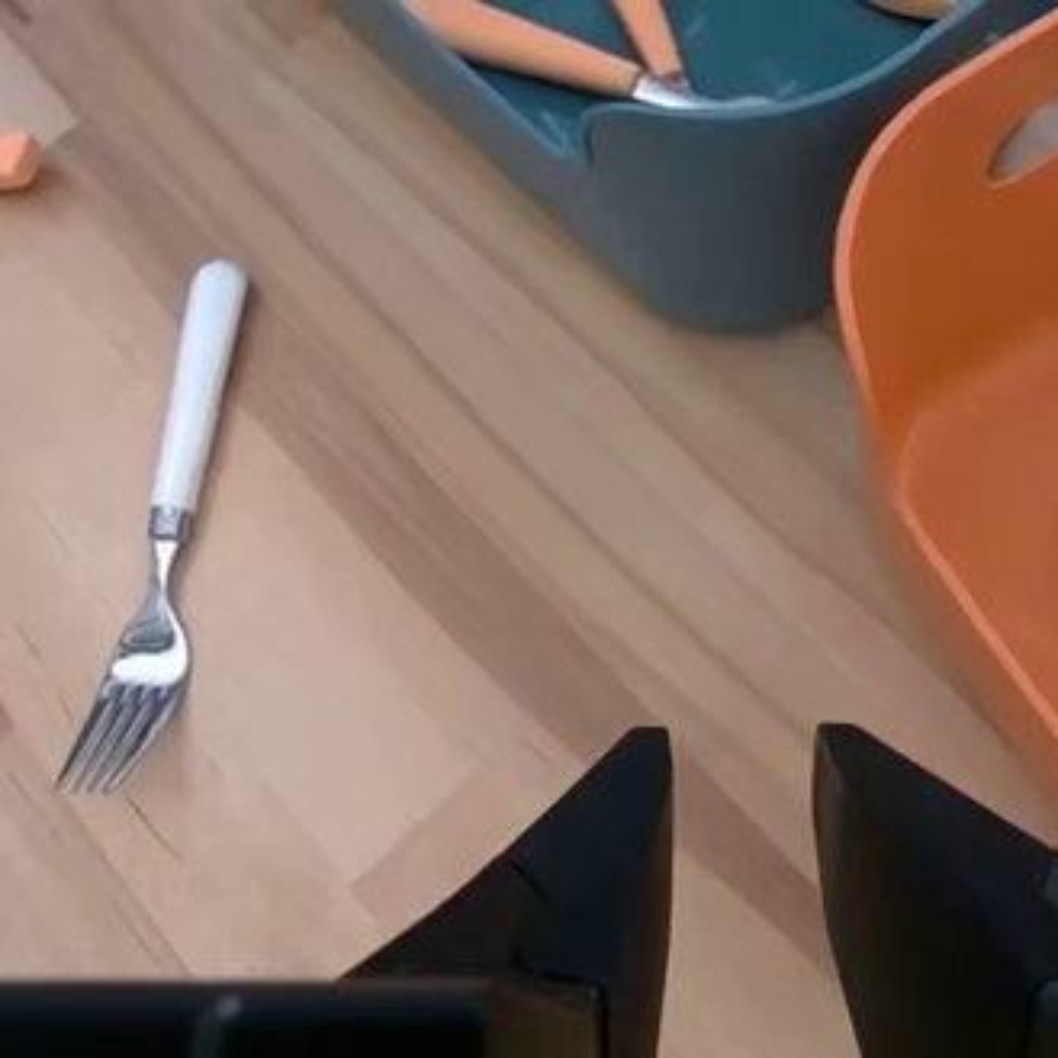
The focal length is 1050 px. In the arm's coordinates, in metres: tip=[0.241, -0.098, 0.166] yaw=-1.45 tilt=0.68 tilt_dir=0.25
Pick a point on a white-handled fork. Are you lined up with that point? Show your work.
White-handled fork: at (168, 529)
Where the gripper would land if lowered vertically: (760, 857)
Error right in the image ≈ -0.173 m
Error up in the image ≈ 0.095 m
Image right, in the arm's axes = (cos(yaw), sin(yaw)) = (cos(-1.45), sin(-1.45)) = (0.121, -0.993)
Image up, in the arm's axes = (-sin(yaw), cos(yaw)) = (0.993, 0.121)
Move = error right * image right + error up * image up = -0.173 * (0.121, -0.993) + 0.095 * (0.993, 0.121) = (0.073, 0.183) m
New position = tip + move = (0.241, -0.098) + (0.073, 0.183) = (0.314, 0.085) m
Length of the move = sqrt(0.073^2 + 0.183^2) = 0.197 m
Lined up (within 0.02 m)? 0.197 >= 0.02, so no
